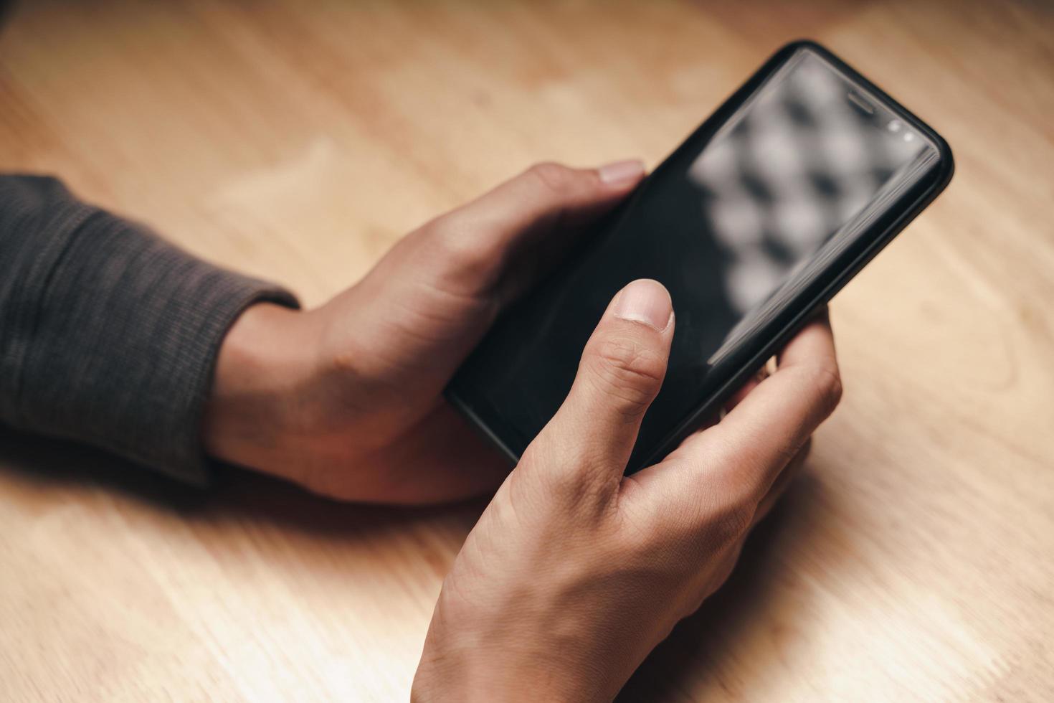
Tell me how far into the scene the black smartphone at pixel <721, 248> sits, measured from the camera. (Unit: centimetres)

About 31.4 centimetres.

From the camera, how far is the spot at pixel <1011, 124>? (Unit: centimetres)

About 36.8 centimetres.

Estimate the camera's range to the spot at pixel <726, 128>. (Unit: centimetres)

About 32.3 centimetres.

What's the 3D distance the black smartphone at pixel <721, 248> to the spot at pixel <1011, 124>? (Unit: centimetres)

About 12.6 centimetres.

Looking at this photo, is the spot at pixel <669, 420> or the spot at pixel <920, 64> farther from where the picture was taken?

The spot at pixel <920, 64>.

